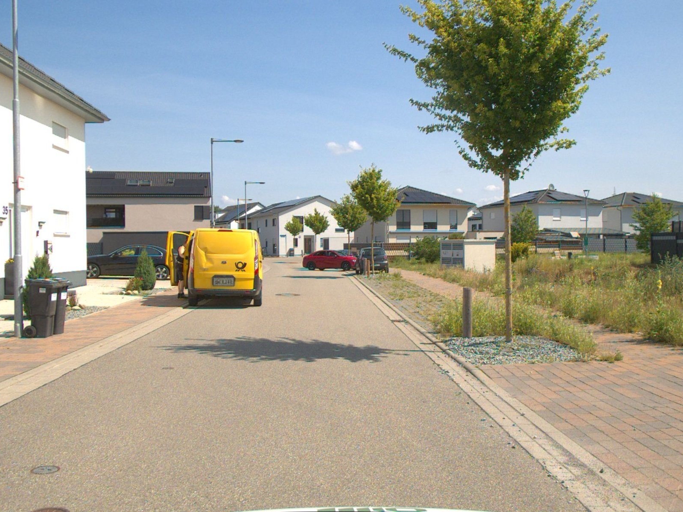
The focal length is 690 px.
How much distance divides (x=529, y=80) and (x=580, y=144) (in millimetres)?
1241

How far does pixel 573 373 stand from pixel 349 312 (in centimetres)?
910

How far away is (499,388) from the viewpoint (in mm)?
8002

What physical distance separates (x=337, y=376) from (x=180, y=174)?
2741 inches

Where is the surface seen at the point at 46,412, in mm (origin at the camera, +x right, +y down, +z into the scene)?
(-2806, 1421, 6541)

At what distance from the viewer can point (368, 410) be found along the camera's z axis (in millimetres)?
6770

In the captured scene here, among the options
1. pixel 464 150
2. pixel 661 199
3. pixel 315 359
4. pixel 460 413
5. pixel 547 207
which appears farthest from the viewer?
pixel 547 207

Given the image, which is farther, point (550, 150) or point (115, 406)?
point (550, 150)

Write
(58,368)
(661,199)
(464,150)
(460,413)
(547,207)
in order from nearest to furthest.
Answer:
(460,413) → (58,368) → (464,150) → (661,199) → (547,207)

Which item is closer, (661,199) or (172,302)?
(172,302)

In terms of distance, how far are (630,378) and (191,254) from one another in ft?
43.8

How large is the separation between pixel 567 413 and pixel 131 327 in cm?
928

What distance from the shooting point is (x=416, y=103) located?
10.5m

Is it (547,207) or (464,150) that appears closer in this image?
(464,150)

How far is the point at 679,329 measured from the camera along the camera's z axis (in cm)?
1051

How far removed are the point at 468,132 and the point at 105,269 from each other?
890 inches

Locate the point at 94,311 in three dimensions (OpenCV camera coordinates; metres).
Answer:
(-5.94, 1.27, 16.49)

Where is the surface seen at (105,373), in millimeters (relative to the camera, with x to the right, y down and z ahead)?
(-2917, 1393, 8508)

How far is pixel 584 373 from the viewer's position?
8495 mm

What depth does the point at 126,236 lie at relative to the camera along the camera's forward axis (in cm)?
6715

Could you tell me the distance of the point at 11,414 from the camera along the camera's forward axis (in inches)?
255

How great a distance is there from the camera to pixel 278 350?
35.4 ft

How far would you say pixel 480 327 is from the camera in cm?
1228
